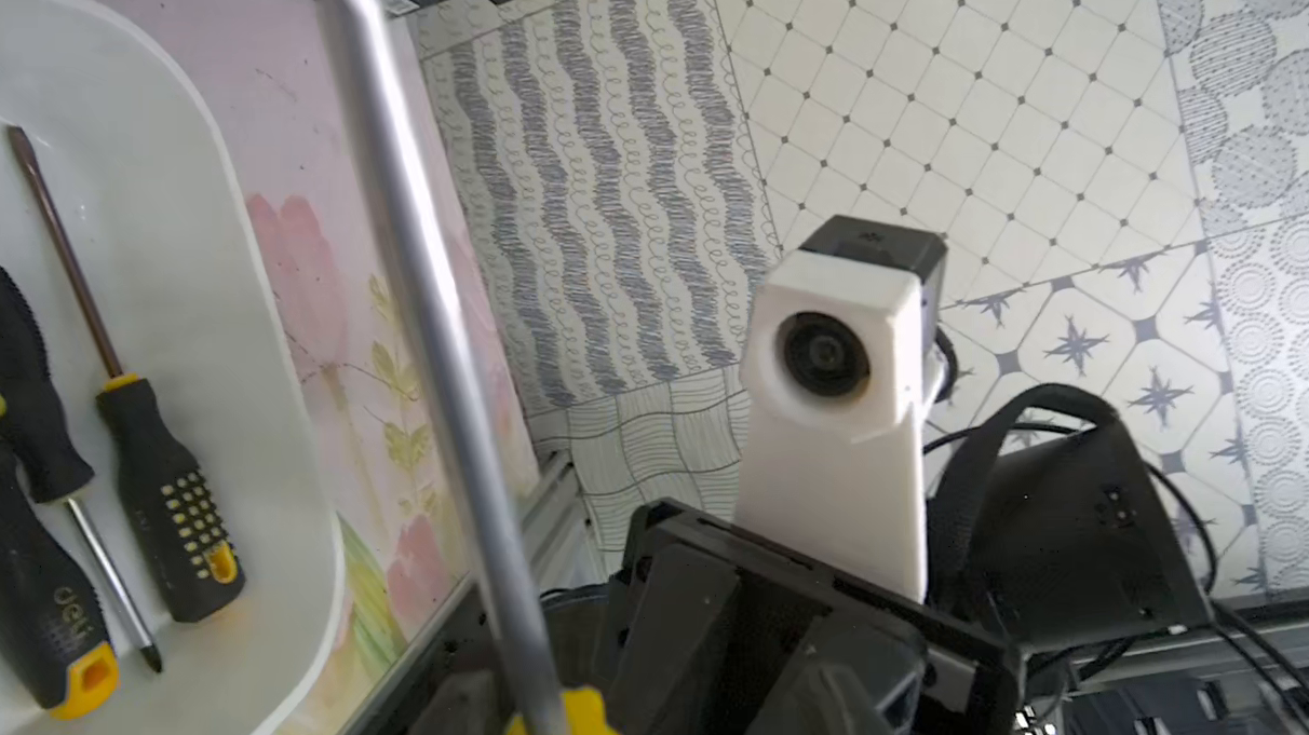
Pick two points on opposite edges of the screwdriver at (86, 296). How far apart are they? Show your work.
Actual size ≈ 19.3 cm
Edge pixels: (18, 126), (212, 612)
Apparent size = √((212 − 18)² + (612 − 126)²) = 523 px
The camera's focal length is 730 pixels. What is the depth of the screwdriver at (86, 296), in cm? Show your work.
Depth = focal length × actual size / apparent size = 730 × 19.3 / 523 = 26.9 cm
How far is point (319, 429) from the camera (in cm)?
41.1
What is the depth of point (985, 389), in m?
0.670
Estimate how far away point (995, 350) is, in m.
0.662
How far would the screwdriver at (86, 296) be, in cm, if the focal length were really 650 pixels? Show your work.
Depth = focal length × actual size / apparent size = 650 × 19.3 / 523 = 24.0 cm
